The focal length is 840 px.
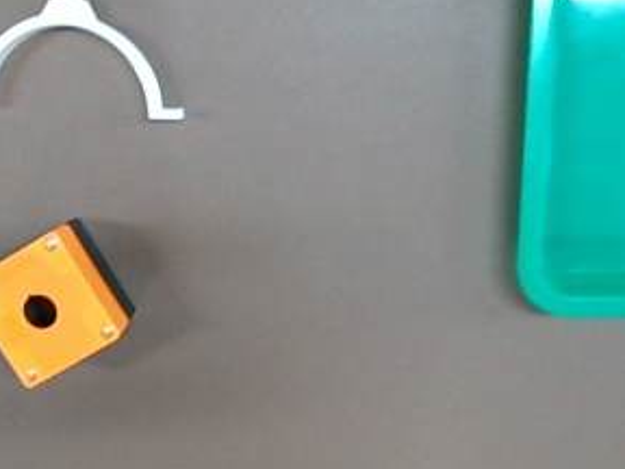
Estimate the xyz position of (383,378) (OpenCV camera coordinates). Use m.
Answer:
(0.048, 0.100, 0.581)

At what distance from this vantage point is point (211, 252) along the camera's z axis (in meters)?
0.563

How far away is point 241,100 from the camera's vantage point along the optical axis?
54.8 cm

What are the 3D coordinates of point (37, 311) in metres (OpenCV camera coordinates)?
(-0.172, 0.048, 0.511)

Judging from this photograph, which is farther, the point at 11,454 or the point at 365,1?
the point at 11,454

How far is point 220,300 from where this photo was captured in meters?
0.569

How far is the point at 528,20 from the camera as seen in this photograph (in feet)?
1.786

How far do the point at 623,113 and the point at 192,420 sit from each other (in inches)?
13.77

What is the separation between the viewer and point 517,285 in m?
0.572

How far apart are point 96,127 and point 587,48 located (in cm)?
31.4

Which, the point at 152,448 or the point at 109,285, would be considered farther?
the point at 152,448

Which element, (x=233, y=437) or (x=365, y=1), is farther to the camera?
(x=233, y=437)

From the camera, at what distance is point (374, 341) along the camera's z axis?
0.576 metres

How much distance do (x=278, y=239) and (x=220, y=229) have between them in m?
0.040

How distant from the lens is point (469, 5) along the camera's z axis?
0.542 metres

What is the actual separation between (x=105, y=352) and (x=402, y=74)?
0.892 feet

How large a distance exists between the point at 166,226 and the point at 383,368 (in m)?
0.177

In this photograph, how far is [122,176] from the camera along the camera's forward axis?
1.814ft

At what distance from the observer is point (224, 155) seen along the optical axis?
553 mm

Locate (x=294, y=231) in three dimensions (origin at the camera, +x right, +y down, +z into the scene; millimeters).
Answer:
(-13, -1, 562)

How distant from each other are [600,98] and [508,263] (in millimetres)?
118
